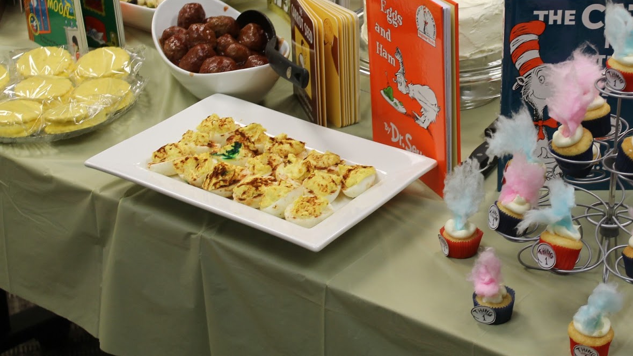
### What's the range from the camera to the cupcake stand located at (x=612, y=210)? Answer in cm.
131.2

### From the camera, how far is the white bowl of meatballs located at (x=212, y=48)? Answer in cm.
167.1

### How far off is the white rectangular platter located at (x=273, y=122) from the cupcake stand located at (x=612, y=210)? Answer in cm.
49.2

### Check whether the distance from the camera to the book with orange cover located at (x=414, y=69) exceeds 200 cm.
No.

